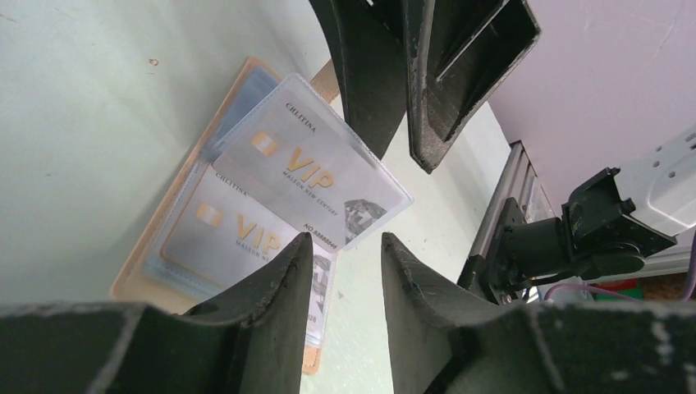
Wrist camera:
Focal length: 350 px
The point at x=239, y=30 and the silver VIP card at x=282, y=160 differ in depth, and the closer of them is the silver VIP card at x=282, y=160.
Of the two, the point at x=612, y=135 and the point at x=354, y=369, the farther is the point at x=612, y=135.
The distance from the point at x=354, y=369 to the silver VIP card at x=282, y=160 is 13.0 cm.
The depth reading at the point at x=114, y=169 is 14.5 cm.
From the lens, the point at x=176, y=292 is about 14.5 cm away.
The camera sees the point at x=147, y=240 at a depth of 14.6 cm.
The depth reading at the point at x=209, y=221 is 16.6 cm.
